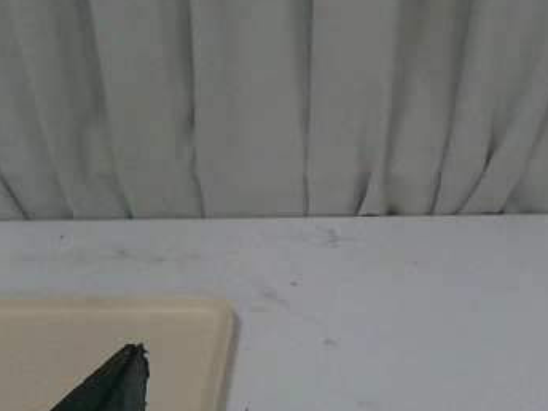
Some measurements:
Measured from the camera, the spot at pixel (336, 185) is 601 mm away.
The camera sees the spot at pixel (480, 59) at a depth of 502 mm.
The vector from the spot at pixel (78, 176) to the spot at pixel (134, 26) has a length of 172 mm.
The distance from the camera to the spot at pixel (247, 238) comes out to 614 mm.
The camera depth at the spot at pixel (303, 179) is 600 mm.
